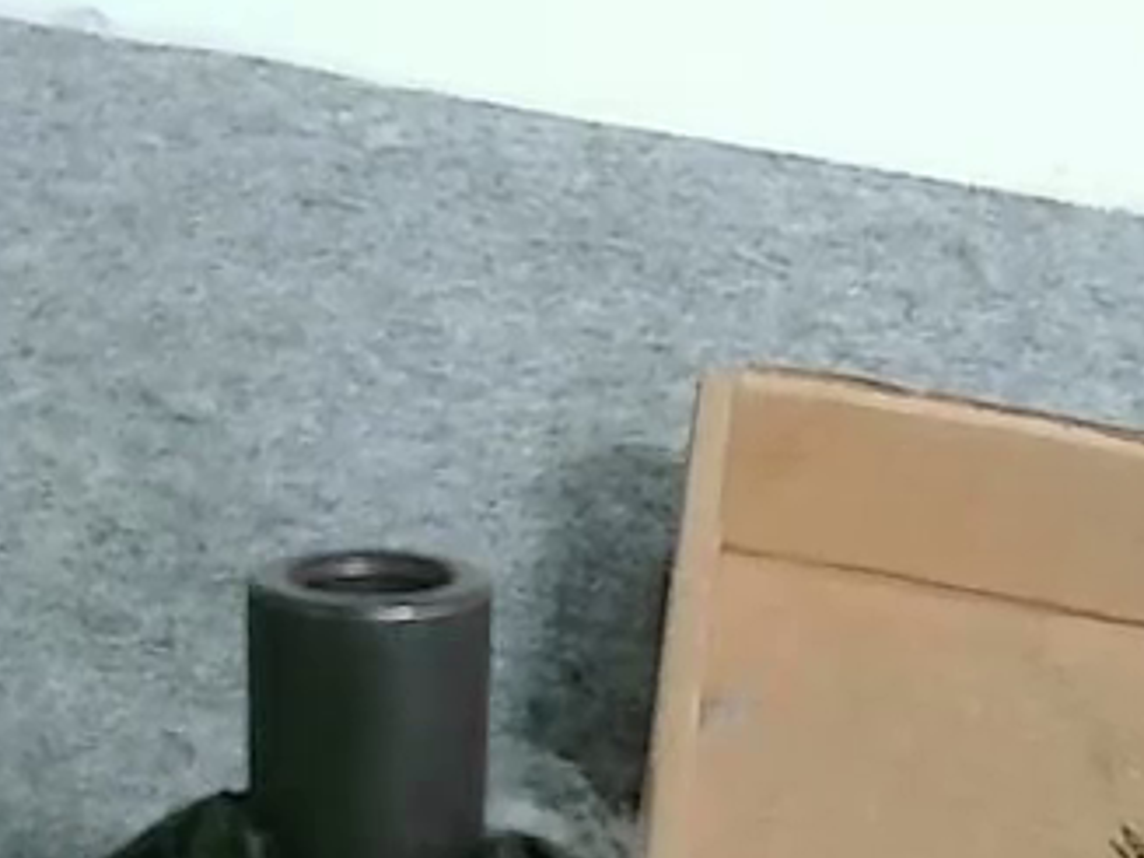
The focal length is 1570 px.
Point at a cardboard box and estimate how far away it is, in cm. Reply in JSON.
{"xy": [1040, 467], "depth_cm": 28.7}
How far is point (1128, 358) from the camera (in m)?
0.38
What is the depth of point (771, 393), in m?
0.28
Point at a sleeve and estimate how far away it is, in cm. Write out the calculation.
Location: (365, 733)
Edge pixels: (247, 799), (485, 807)
Size in the image = √((485 - 247)² + (807 - 799)²) = 238 px
Physical size ≈ 1.9 cm
Depth = focal length × physical size / size in the image = 1570 × 1.9 / 238 = 12.5 cm
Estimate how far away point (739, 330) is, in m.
0.37
